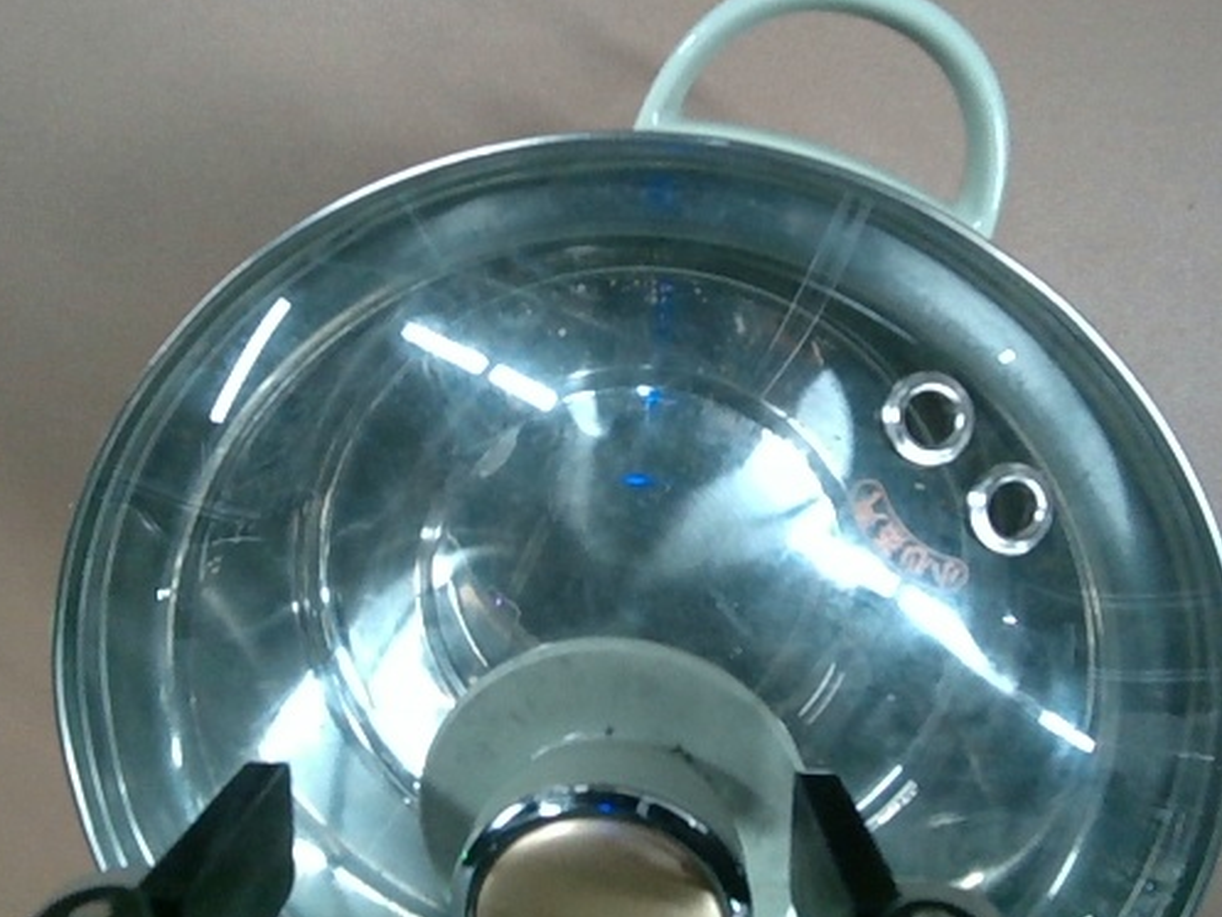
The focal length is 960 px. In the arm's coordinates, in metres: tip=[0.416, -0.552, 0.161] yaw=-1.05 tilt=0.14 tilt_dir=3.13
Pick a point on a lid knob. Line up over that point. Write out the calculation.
Lid knob: pixel (601, 903)
Spot straight below the gripper: (542, 830)
Offset right in the image ≈ 0.012 m
Offset up in the image ≈ 0.007 m, ignoring height (the point only appears below the landing spot because of the viewpoint)
Image right, in the arm's axes = (cos(yaw), sin(yaw)) = (cos(-1.05), sin(-1.05)) = (0.498, -0.867)
Image up, in the arm's axes = (-sin(yaw), cos(yaw)) = (0.867, 0.498)
Move = offset right × image right + offset up × image up = 0.012 × (0.498, -0.867) + 0.007 × (0.867, 0.498) = (0.012, -0.007) m
Goal = tip + move = (0.416, -0.552) + (0.012, -0.007) = (0.428, -0.559) m
Length of the move = √(0.012² + (-0.007)²) = 0.014 m
Already lined up (within 0.02 m)? 0.014 < 0.02, so yes
